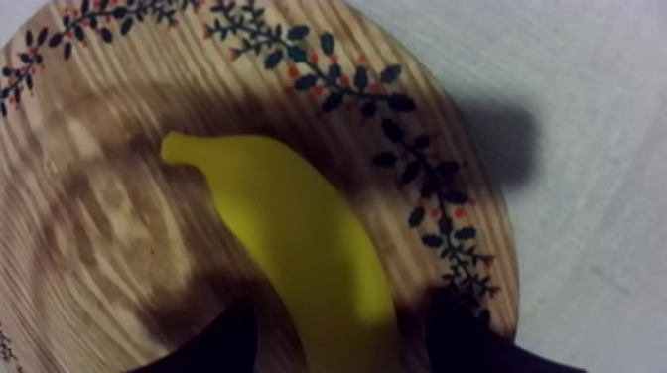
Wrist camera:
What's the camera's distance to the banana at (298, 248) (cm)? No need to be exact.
about 13 cm
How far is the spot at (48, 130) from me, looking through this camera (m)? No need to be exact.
about 0.15 m
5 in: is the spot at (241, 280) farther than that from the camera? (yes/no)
yes
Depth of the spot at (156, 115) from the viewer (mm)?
about 144 mm
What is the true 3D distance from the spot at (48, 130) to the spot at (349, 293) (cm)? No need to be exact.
about 16 cm
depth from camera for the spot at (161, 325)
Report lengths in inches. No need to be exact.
about 7 in
